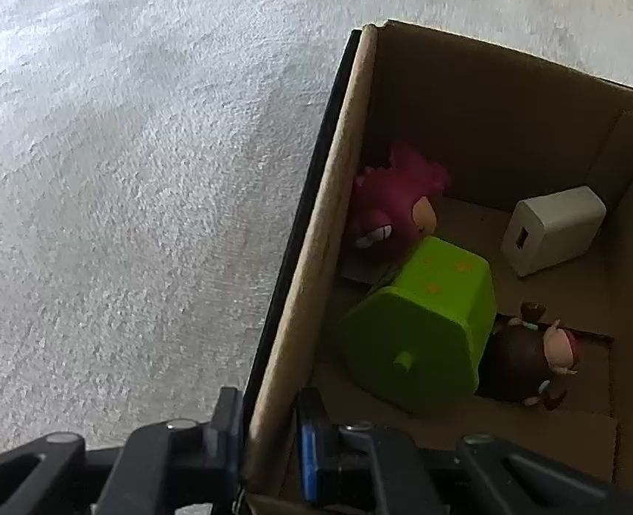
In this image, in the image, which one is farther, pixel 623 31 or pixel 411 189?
pixel 623 31

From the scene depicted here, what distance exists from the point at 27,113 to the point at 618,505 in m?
0.382

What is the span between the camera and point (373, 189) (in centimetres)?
22.5

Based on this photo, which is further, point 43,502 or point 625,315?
point 625,315

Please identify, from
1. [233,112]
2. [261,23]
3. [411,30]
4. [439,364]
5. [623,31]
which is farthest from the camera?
[623,31]

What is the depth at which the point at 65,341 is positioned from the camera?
0.749 feet

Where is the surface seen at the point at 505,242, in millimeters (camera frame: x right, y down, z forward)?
(88, -7, 247)

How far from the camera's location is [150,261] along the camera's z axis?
0.255 meters

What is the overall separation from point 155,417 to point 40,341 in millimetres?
69

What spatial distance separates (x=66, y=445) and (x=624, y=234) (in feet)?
0.810

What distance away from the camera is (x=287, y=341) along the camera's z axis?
5.12 inches

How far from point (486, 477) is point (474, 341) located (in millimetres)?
100

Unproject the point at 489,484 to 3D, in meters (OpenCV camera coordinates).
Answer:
(0.028, 0.035, 0.078)

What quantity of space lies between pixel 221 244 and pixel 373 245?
0.257ft

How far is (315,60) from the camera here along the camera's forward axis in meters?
0.371

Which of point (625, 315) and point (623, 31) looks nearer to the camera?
point (625, 315)

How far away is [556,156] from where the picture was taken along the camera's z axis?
236 mm

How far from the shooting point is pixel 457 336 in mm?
173

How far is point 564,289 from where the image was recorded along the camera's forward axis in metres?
0.241

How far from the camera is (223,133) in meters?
0.313

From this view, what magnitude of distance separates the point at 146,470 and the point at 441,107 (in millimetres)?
201

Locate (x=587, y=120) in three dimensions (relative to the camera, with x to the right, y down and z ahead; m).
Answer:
(0.120, -0.060, 0.216)

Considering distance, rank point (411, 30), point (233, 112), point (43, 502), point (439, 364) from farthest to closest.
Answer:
point (233, 112) > point (411, 30) > point (439, 364) > point (43, 502)
